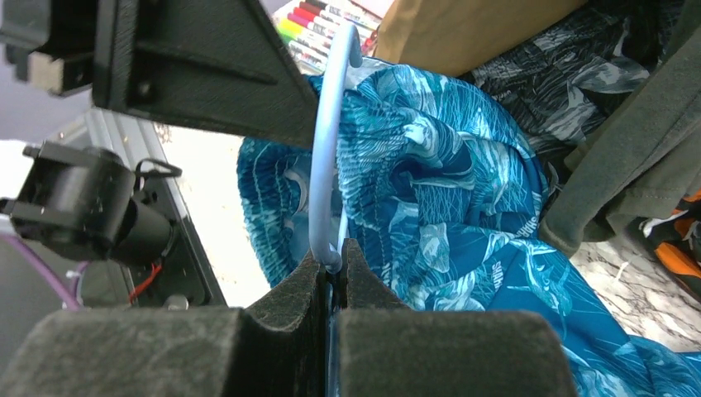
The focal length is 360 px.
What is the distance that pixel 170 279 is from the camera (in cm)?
37.5

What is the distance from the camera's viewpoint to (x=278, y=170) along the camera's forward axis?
162 millimetres

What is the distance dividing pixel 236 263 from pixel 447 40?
28.7 centimetres

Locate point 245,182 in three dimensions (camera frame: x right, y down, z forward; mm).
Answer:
(-46, -8, 156)

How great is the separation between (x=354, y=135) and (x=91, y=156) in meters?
0.258

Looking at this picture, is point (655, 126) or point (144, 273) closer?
point (655, 126)

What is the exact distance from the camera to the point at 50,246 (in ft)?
0.937

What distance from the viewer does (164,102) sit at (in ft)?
0.418

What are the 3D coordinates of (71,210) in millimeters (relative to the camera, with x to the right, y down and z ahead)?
(-214, 7, 270)

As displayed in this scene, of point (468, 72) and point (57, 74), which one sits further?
point (468, 72)

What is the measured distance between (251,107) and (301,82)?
2.2cm

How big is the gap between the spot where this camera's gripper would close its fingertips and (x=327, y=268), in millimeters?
40

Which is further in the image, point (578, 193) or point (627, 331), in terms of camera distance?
point (627, 331)

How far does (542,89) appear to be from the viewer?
0.293 meters

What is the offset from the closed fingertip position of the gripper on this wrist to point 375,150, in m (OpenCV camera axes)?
(0.015, -0.041, 0.007)

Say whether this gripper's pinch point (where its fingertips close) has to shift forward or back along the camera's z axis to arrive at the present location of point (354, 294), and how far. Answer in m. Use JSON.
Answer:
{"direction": "back", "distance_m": 0.062}

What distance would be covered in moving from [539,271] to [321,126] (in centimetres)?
21.9

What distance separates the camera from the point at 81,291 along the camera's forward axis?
1.307 feet

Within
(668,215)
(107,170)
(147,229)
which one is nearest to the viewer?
(668,215)

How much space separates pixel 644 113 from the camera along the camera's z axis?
17.8 centimetres

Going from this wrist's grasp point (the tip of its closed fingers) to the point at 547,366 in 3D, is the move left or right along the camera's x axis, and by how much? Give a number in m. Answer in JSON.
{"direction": "right", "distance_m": 0.022}

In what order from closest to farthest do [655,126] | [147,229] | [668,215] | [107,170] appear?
[655,126], [668,215], [107,170], [147,229]

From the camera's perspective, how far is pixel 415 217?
0.641ft

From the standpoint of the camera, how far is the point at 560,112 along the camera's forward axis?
11.59 inches

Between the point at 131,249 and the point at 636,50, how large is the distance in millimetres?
464

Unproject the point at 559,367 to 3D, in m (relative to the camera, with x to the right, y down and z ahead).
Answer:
(0.018, 0.015, 0.031)

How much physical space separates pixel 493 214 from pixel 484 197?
0.061ft
